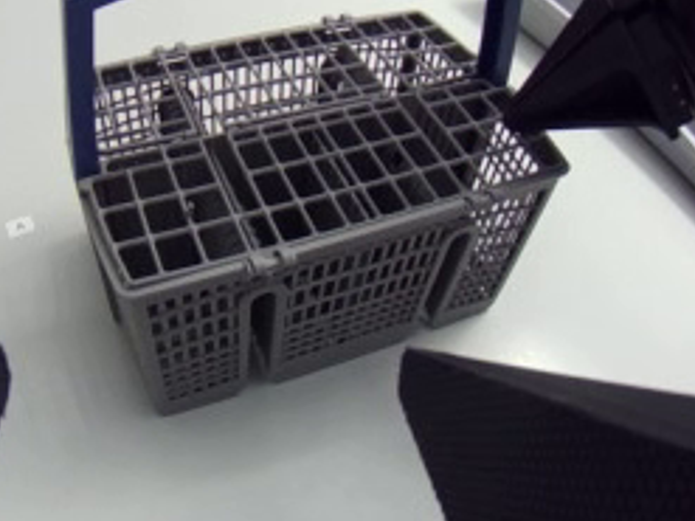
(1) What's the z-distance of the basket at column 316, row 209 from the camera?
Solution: roughly 10.8 inches
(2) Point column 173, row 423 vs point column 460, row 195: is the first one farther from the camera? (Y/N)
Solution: Y
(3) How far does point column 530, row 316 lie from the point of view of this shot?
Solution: roughly 15.4 inches
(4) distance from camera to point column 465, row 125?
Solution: roughly 12.0 inches
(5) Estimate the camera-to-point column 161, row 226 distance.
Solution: roughly 10.1 inches
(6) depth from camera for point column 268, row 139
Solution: roughly 11.1 inches
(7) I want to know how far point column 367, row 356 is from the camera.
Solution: roughly 14.2 inches
